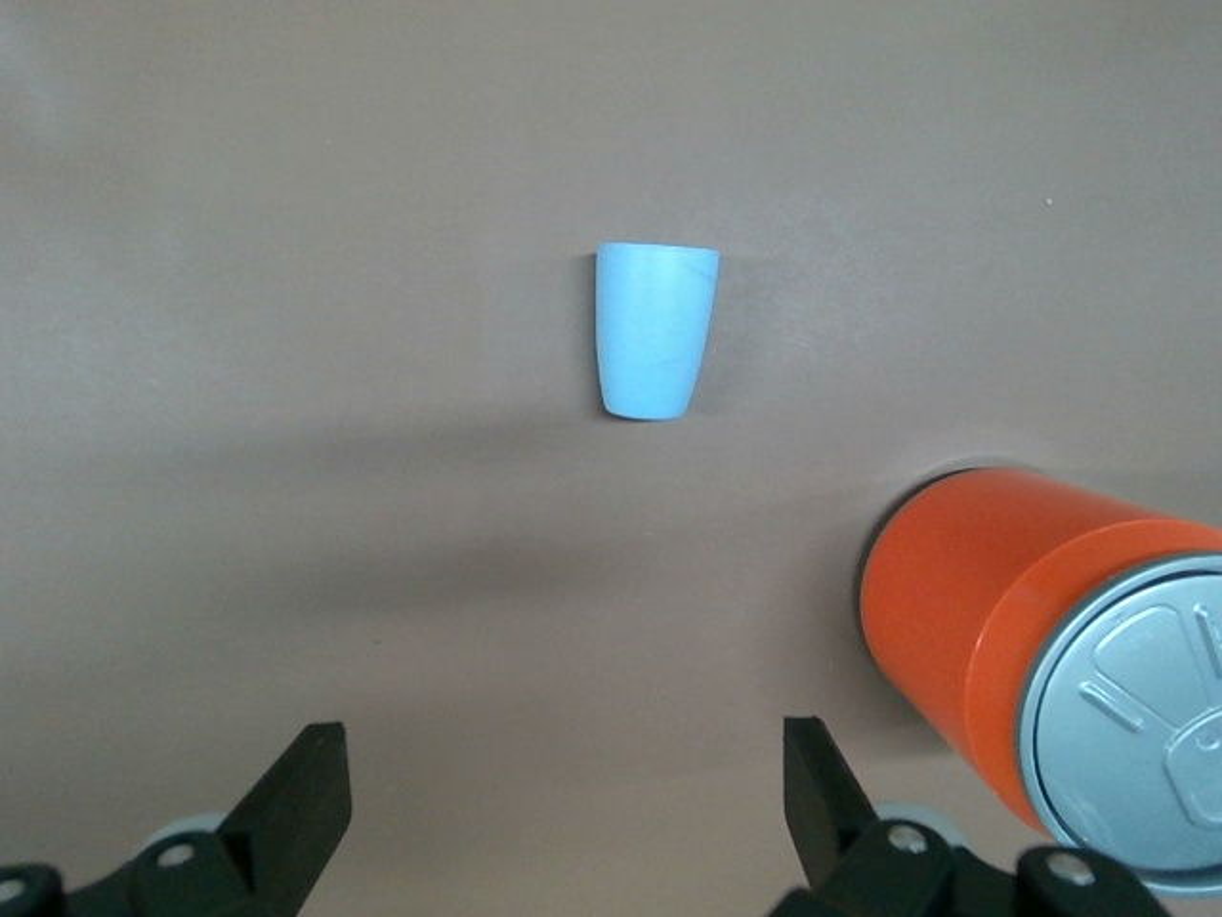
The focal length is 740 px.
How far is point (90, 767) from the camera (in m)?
0.554
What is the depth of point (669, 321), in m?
0.444
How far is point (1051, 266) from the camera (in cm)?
50.4
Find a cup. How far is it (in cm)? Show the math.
Position in the image: (655, 329)
Edges: (656, 245), (656, 421)
Apparent size = 421 − 245 = 176 px
True size ≈ 10.7 cm
Depth = focal length × true size / apparent size = 740 × 10.7 / 176 = 45.0 cm
